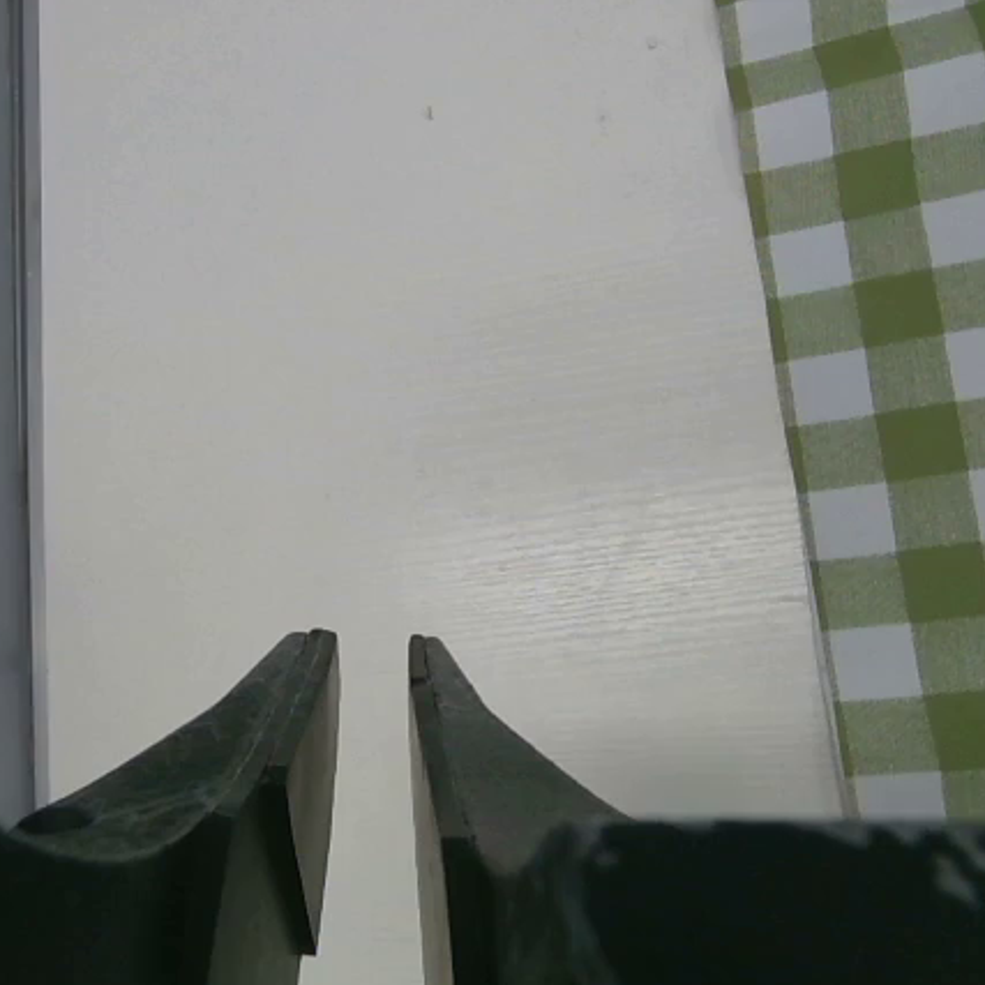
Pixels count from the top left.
hmm, the green-and-white checked cloth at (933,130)... left of my hand or right? Answer in a sentence.
Answer: Relative to the gripper, the green-and-white checked cloth is on the right.
Moving forward 130mm along where it's aimed, does the hand stay short of the green-and-white checked cloth? Answer yes or no.
Answer: yes
